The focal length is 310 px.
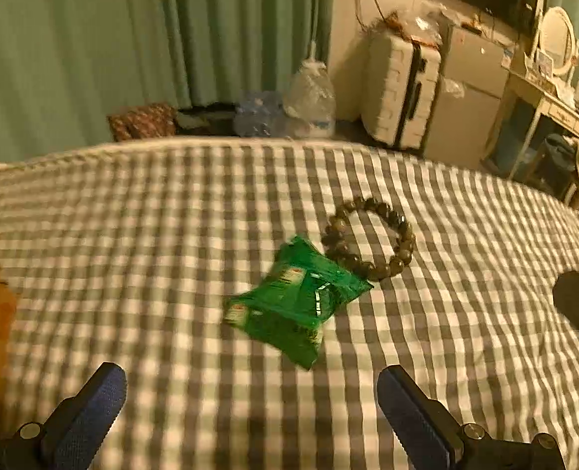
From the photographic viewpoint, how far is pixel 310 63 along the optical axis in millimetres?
1152

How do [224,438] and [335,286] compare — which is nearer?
[224,438]

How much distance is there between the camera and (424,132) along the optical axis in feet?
4.66

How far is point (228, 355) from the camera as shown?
0.14 meters

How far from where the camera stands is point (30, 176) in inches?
8.29

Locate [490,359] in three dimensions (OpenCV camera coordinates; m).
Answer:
(0.129, 0.070, 0.149)

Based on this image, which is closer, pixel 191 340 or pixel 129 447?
pixel 129 447

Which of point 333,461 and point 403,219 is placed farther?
point 403,219

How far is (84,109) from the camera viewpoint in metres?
0.82

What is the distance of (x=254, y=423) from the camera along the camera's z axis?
0.12 metres

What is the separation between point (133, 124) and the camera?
117.0cm

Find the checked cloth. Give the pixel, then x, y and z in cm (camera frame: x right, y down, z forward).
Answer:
[213, 461], at (-3.1, 10.0, 10.5)

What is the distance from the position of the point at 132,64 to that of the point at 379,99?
116.0 cm

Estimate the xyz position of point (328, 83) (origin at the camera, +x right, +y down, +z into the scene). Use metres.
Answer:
(0.180, -0.652, 1.194)

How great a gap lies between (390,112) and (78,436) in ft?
5.03

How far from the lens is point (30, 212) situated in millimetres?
189

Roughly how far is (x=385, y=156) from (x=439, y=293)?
128 millimetres

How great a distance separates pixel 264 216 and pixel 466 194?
185mm
